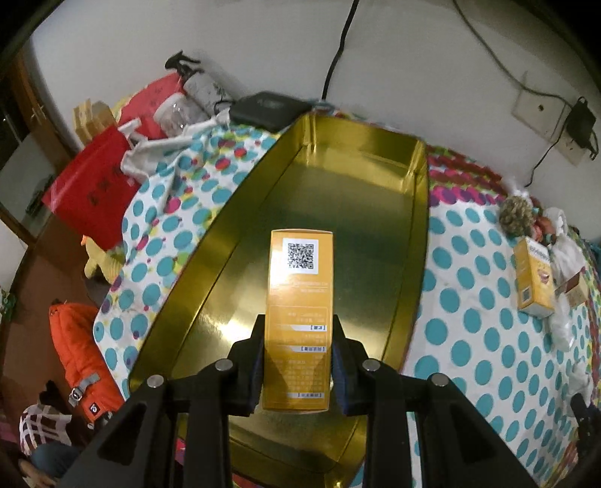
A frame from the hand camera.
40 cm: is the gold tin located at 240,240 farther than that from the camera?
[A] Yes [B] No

B

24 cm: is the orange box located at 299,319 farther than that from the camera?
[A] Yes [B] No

B

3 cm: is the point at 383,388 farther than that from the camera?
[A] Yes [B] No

A

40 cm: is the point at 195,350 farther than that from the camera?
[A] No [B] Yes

A

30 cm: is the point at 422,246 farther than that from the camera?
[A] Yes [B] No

B

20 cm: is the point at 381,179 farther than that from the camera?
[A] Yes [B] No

A

